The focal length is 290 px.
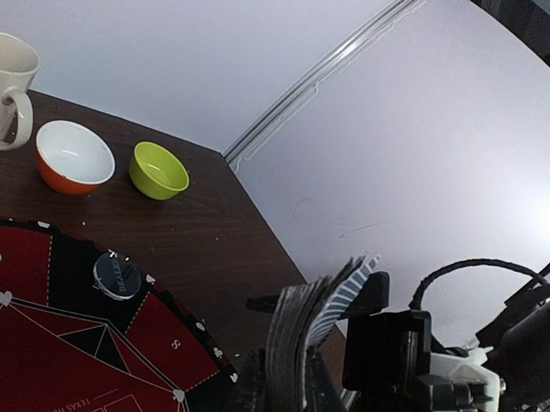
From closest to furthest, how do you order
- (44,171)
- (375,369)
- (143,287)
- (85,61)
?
(375,369), (44,171), (143,287), (85,61)

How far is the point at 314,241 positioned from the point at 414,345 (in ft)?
2.10

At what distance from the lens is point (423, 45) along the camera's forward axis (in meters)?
0.67

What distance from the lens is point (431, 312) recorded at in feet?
2.04

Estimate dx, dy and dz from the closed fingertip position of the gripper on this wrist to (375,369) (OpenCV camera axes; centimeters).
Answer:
(5.8, 4.7, 6.8)

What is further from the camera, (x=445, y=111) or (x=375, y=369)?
(x=445, y=111)

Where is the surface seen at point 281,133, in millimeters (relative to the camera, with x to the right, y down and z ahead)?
(-6, -245, 850)

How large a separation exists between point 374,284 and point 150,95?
599 millimetres

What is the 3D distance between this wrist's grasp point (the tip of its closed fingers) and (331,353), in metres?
0.54

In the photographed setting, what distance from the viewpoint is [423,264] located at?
64.8 cm

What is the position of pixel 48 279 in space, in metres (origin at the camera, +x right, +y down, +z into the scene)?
(-0.240, 0.066, 0.223)

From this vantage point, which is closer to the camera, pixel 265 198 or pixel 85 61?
pixel 85 61

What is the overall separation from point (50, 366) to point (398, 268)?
2.304 feet

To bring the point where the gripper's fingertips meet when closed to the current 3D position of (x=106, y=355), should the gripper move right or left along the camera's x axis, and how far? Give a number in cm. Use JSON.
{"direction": "left", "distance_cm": 17.6}

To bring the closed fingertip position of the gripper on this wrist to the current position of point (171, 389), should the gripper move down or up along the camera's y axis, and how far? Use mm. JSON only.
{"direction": "down", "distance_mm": 135}

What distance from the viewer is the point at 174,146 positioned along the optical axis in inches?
25.40

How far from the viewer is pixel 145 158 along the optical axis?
1.527 ft

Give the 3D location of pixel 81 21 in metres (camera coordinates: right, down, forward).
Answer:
(-0.334, -0.319, 0.321)

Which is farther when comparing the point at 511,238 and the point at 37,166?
the point at 511,238

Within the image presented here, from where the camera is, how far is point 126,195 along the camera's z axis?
41.0 centimetres

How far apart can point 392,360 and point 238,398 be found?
0.410ft

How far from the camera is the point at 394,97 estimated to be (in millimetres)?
702

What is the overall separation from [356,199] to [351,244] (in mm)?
117

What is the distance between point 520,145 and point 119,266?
85.7 cm

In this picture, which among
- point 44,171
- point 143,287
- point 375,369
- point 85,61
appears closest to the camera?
point 375,369

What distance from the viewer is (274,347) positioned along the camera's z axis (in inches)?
3.36

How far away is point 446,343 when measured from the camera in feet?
1.95
